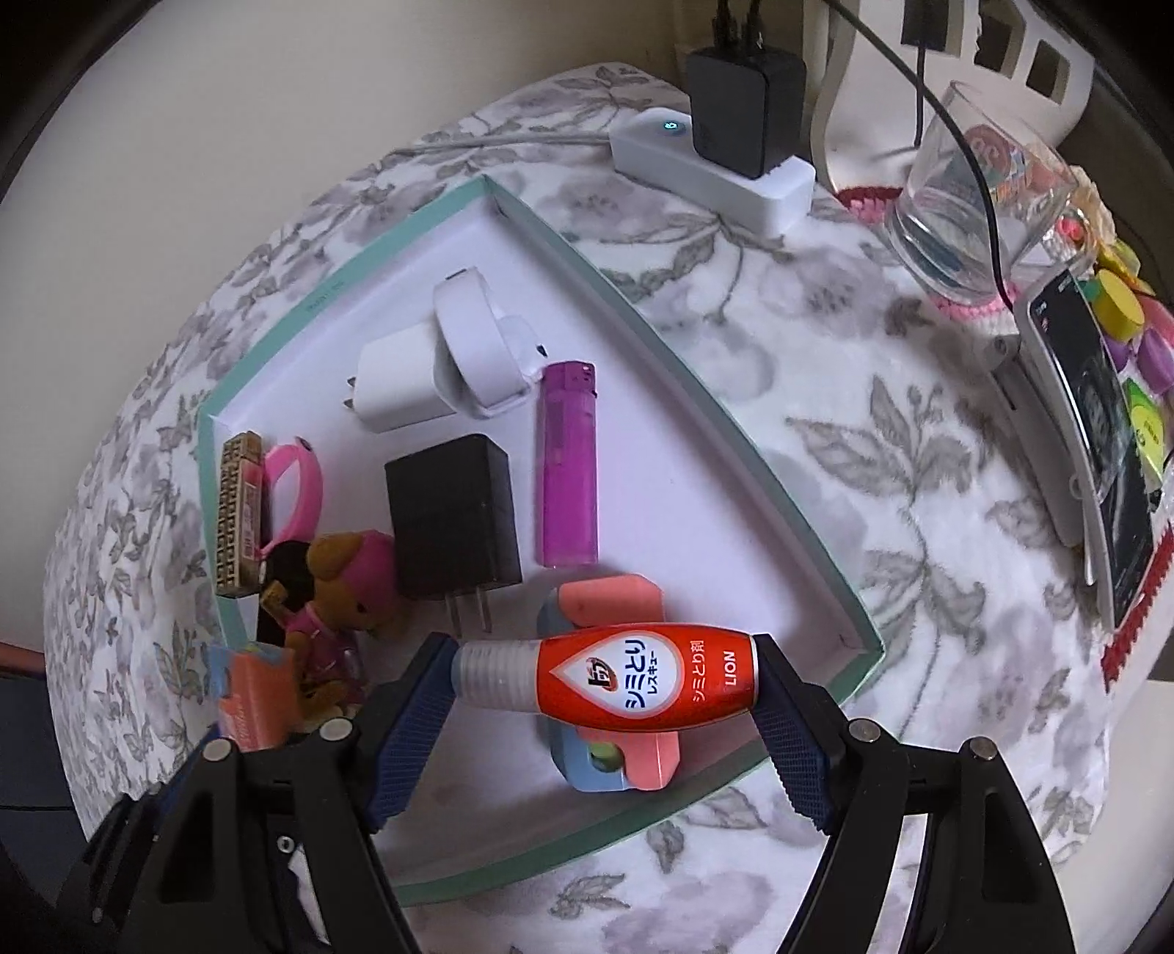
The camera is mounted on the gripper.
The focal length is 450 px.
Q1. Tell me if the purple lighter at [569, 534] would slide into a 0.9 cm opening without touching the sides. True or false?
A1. False

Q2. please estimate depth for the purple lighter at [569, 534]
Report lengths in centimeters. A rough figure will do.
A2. Somewhere near 15 cm.

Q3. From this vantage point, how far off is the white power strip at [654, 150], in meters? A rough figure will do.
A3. 0.18 m or so.

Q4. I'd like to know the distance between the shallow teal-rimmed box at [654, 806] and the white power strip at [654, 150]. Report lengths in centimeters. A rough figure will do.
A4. 29 cm or so.

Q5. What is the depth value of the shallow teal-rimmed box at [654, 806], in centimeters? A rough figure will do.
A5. Somewhere near 12 cm.

